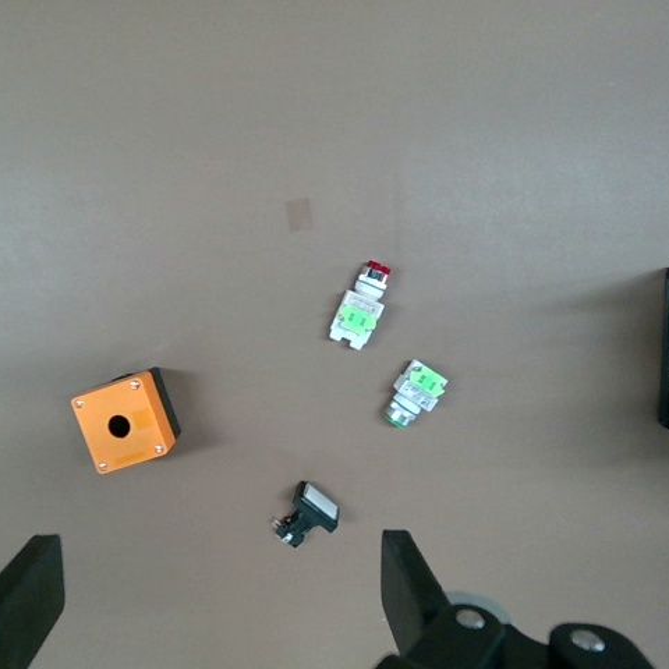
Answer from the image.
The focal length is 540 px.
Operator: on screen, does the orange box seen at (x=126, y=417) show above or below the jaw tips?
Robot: above
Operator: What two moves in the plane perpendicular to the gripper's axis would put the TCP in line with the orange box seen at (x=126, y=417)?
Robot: left by 113mm, down by 38mm
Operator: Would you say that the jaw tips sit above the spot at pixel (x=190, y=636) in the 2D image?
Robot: yes
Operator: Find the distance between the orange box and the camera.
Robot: about 499mm
